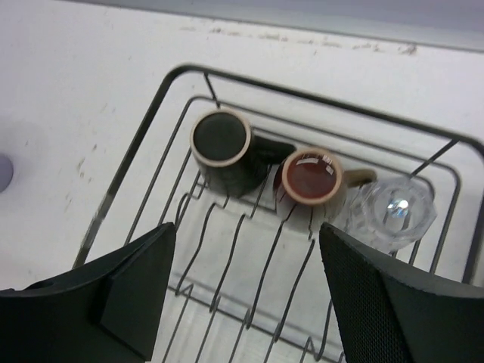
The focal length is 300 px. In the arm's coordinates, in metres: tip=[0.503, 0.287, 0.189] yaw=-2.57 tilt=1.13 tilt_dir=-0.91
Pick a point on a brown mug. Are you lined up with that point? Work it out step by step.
Brown mug: pixel (311, 184)
Going straight down, the gripper lands at: (277, 241)
Offset right in the image ≈ 0.035 m
Offset up in the image ≈ 0.032 m
Image right, in the arm's axes = (cos(yaw), sin(yaw)) = (cos(-2.57), sin(-2.57)) = (-0.841, -0.541)
Image up, in the arm's axes = (-sin(yaw), cos(yaw)) = (0.541, -0.841)
Move = offset right × image right + offset up × image up = 0.035 × (-0.841, -0.541) + 0.032 × (0.541, -0.841) = (-0.012, -0.046) m
New position = tip + move = (0.503, 0.287) + (-0.012, -0.046) = (0.491, 0.241) m
Length of the move = √((-0.012)² + (-0.046)²) = 0.048 m
Lined up (within 0.02 m)? 0.048 ≥ 0.02, so no
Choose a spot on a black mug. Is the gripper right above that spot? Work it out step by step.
Black mug: pixel (234, 158)
Going straight down, the gripper lands at: (277, 241)
Offset right in the image ≈ -0.023 m
Offset up in the image ≈ 0.057 m
Image right, in the arm's axes = (cos(yaw), sin(yaw)) = (cos(-2.57), sin(-2.57)) = (-0.841, -0.541)
Image up, in the arm's axes = (-sin(yaw), cos(yaw)) = (0.541, -0.841)
Move = offset right × image right + offset up × image up = -0.023 × (-0.841, -0.541) + 0.057 × (0.541, -0.841) = (0.050, -0.035) m
New position = tip + move = (0.503, 0.287) + (0.050, -0.035) = (0.553, 0.252) m
Length of the move = √(0.050² + (-0.035)²) = 0.061 m
Lined up (within 0.02 m)? 0.061 ≥ 0.02, so no
